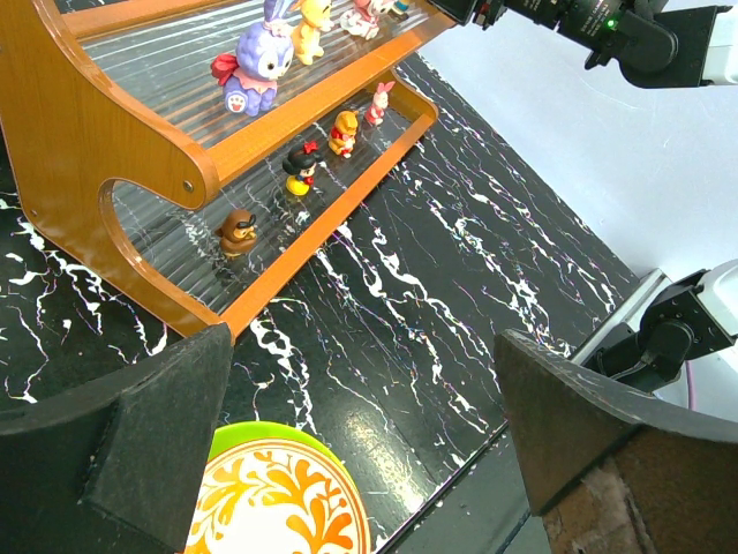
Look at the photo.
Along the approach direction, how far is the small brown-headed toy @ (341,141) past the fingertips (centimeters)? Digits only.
37.1
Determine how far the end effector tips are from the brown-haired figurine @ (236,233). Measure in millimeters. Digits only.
240
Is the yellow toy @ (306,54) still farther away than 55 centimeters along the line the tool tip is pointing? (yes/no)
No
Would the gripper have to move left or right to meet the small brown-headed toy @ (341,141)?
left
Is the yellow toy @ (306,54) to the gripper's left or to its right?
left
